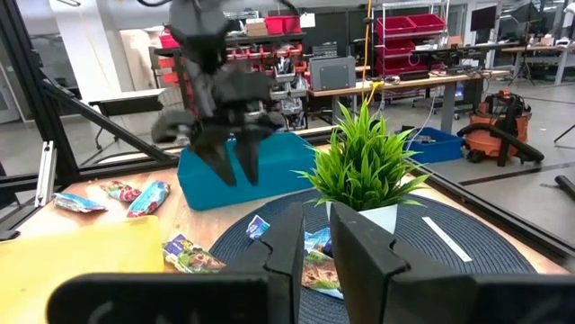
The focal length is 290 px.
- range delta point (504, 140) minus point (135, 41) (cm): -189
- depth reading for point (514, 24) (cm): 435
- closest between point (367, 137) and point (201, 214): point (367, 137)
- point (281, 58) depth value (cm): 220
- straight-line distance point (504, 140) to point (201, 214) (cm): 267
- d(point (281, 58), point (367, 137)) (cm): 203
